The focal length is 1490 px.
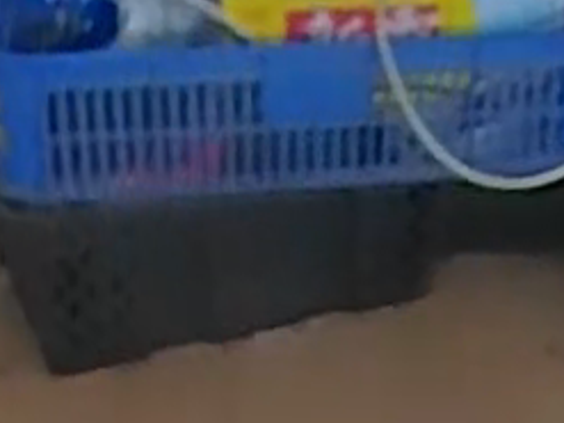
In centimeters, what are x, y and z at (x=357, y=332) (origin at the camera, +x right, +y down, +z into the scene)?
(7.7, 12.4, 153.6)

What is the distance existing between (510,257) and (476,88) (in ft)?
0.759

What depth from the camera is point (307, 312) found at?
60.32 inches

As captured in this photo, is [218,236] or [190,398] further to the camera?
[190,398]

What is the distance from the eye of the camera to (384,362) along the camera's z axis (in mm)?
1526

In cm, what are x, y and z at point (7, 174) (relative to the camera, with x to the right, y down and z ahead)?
(-23.6, -3.2, 134.5)

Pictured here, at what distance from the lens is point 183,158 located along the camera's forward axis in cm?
136.4

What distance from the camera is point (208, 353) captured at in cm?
155.4

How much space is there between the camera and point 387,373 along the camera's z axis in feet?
5.012

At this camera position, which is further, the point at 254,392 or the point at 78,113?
the point at 254,392

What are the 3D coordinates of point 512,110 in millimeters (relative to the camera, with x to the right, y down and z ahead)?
(220, -96, 1420)

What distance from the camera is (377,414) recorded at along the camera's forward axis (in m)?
1.535

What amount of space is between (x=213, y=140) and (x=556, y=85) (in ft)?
1.066

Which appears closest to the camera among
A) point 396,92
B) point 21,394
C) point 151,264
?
point 396,92

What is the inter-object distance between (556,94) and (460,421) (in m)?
0.355

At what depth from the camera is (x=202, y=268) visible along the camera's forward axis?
1447 millimetres

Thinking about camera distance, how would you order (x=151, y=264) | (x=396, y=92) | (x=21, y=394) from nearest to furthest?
(x=396, y=92) < (x=151, y=264) < (x=21, y=394)

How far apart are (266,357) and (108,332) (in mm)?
159

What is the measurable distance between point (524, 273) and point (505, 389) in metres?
0.128

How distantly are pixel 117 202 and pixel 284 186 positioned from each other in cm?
15.1

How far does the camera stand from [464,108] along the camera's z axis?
1.429 meters

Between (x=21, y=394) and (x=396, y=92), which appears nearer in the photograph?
(x=396, y=92)

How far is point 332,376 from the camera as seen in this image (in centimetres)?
153.1
